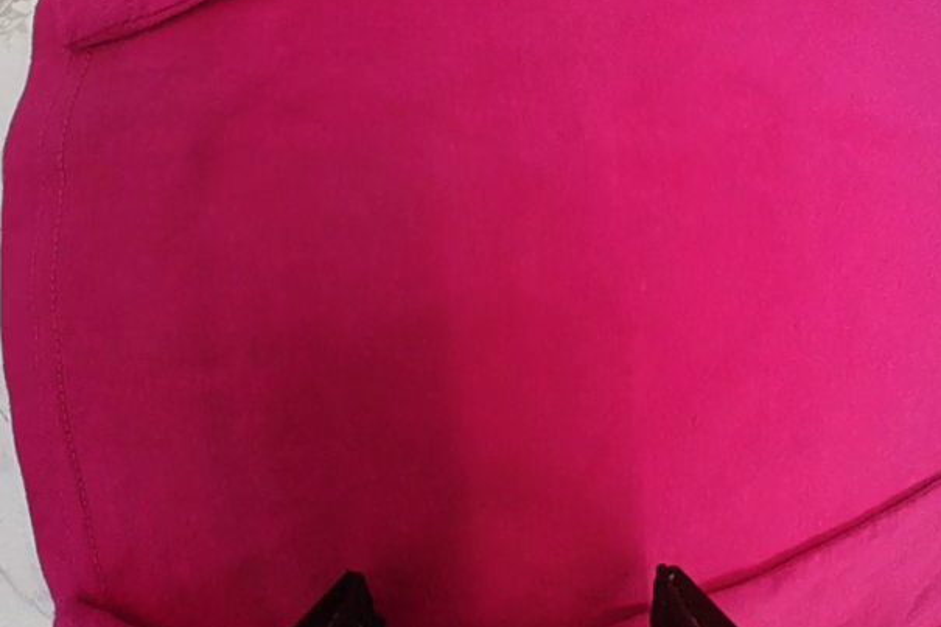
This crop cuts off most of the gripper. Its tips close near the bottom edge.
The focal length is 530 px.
sideways and vertical correction to aim the gripper at the red garment at (492, 279)? (in m) Roughly is fine. Use signs: + is right and down.

(0.00, -0.05)

How far ahead of the fingertips is the red garment at (492, 279), measured along the gripper's pointing direction? (in m) Roughly is fine.

0.03

